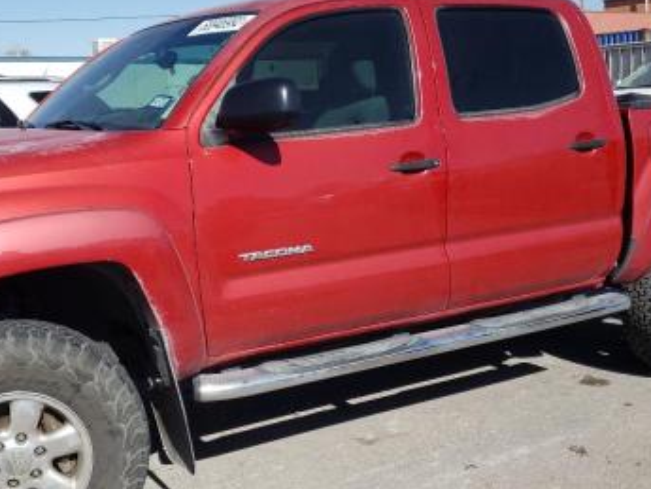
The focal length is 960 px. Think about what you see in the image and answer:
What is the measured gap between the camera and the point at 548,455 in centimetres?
413

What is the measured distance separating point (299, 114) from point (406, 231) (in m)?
0.75

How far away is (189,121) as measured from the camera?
346cm

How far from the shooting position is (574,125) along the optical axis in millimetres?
4515

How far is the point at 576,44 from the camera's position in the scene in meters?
4.73

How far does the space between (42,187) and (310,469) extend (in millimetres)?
1691

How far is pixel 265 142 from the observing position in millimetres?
3560

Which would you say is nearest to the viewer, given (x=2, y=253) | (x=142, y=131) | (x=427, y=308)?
(x=2, y=253)

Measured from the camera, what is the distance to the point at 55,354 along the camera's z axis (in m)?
3.06

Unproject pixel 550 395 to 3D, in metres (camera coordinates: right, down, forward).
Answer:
(1.14, 0.77, 4.95)

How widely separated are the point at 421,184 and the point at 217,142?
927 millimetres

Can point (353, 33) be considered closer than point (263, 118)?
No

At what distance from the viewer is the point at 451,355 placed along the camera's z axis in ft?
18.5

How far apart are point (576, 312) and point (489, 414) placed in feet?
2.08

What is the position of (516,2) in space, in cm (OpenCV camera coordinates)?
(89, -113, 462)

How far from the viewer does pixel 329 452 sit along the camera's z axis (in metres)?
4.18

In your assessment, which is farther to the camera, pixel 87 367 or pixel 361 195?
pixel 361 195

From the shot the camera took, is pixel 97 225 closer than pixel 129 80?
Yes

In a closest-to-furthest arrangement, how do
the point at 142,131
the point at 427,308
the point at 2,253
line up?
the point at 2,253, the point at 142,131, the point at 427,308

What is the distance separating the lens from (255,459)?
13.5ft

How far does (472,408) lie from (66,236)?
2.44 m

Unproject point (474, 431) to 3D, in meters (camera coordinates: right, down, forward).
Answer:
(0.68, 0.85, 4.43)

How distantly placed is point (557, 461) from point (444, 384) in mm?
1094
